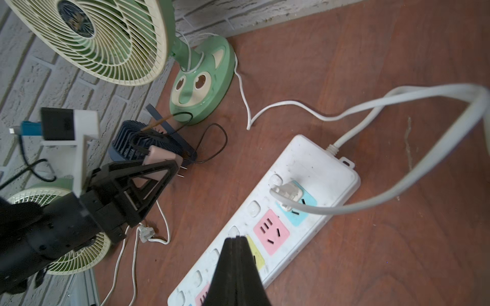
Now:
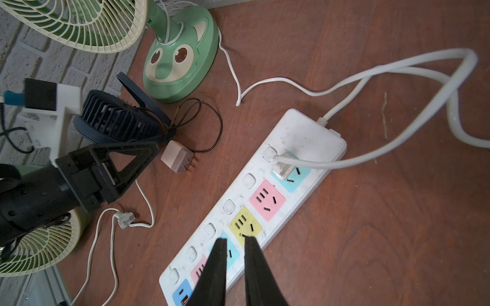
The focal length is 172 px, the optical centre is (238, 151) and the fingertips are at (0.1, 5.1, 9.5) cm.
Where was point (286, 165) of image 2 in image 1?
[291, 195]
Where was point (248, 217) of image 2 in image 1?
[252, 247]
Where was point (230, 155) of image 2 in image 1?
[240, 179]
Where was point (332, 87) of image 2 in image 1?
[344, 113]
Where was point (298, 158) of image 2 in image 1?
[304, 190]
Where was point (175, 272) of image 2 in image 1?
[182, 295]
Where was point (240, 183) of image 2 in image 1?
[245, 210]
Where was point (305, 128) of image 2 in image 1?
[313, 157]
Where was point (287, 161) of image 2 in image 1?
[292, 192]
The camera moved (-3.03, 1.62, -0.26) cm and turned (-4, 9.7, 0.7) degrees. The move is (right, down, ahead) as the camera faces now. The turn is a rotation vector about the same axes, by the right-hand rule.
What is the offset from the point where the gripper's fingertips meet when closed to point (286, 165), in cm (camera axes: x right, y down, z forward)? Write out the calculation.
Match in image 1: (291, 195)
Lens distortion: small
With the camera's turn undone = (291, 195) rotated by (4, -9.7, -0.7) degrees = (260, 181)
Parallax in x = 260 - 286 = -26 px
Pixels from centre = 260 - 238 = 22 px
Depth = (focal length * move right - pixels from centre * move ahead) / parallax = (172 * (-3.03) - 22 * (-0.26)) / (-26) = (-521.16 - (-5.72)) / (-26) = -515.44 / (-26) = 19.8 cm
Right of the camera = (x - centre x) * depth / focal length = (286 - 238) * 19.8 / 172 = 5.5 cm
Down from the camera = (y - centre y) * depth / focal length = (165 - 151) * 19.8 / 172 = 1.6 cm
Offset = (right, down, depth) - fingertips = (5.5, 1.6, 19.8) - (0.1, 5.1, 9.5) = (5.4, -3.5, 10.3) cm
Between the fingers? no
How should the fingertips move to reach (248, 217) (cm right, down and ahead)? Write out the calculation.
Match in image 1: (252, 247)
Lens distortion: small
With the camera's turn undone = (252, 247) rotated by (4, -9.7, -0.7) degrees = (224, 232)
Parallax in x = 224 - 248 = -24 px
Pixels from centre = 224 - 238 = -14 px
Depth = (focal length * move right - pixels from centre * move ahead) / parallax = (172 * (-3.03) - (-14) * (-0.26)) / (-24) = (-521.16 - 3.64) / (-24) = -524.8 / (-24) = 21.9 cm
Right of the camera ≈ 1.3 cm
Down from the camera ≈ 7.8 cm
Offset = (right, down, depth) - fingertips = (1.3, 7.8, 21.9) - (0.1, 5.1, 9.5) = (1.2, 2.7, 12.4) cm
Between the fingers? no
